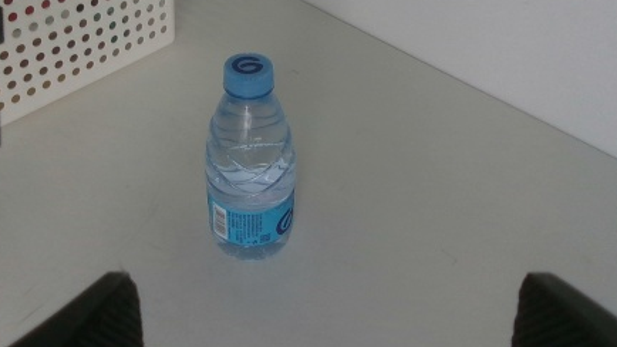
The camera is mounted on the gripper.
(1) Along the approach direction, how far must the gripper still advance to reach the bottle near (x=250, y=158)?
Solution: 11.3 in
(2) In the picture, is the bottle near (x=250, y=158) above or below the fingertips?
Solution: above
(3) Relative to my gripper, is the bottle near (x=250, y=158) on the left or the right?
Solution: left
